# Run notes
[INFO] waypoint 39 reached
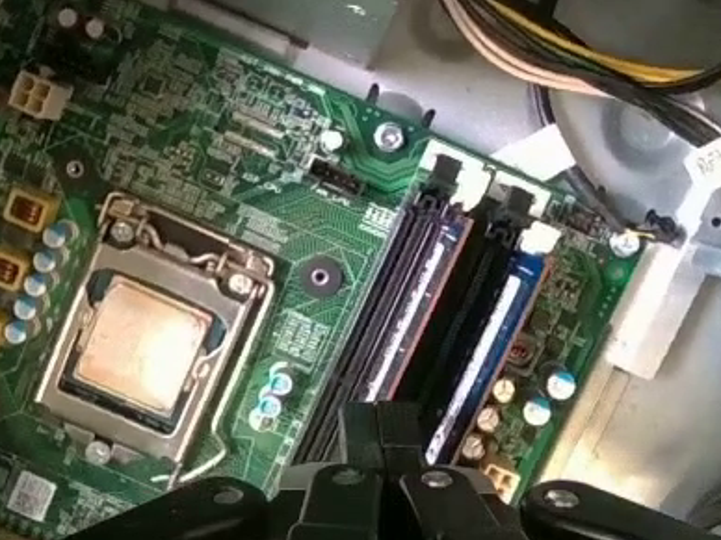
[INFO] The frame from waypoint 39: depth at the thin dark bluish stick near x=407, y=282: 202 mm
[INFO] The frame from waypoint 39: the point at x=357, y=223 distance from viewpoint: 206 mm
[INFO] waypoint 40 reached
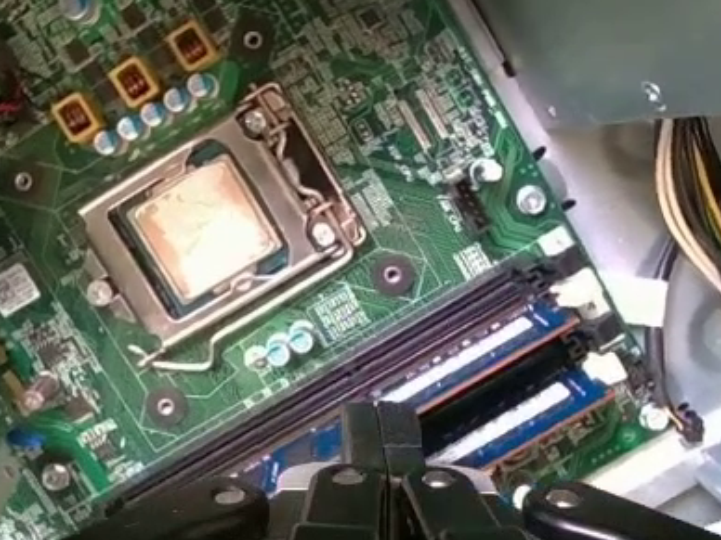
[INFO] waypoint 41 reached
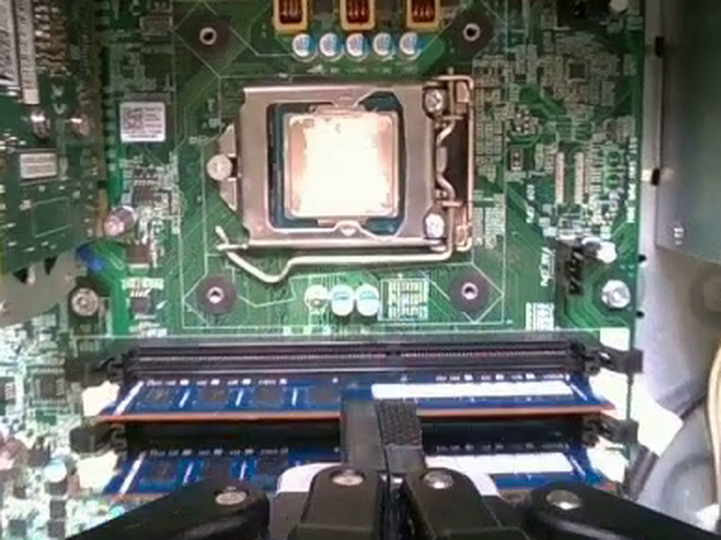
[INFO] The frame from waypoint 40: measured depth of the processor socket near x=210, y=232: 198 mm
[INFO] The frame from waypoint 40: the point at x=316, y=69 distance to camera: 197 mm
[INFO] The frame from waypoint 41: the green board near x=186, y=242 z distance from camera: 214 mm
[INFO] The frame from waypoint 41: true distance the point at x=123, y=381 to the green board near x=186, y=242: 43 mm
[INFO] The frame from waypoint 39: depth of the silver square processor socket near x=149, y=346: 203 mm
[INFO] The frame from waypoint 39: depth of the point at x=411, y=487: 123 mm
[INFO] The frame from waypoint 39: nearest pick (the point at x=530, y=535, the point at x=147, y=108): The point at x=530, y=535
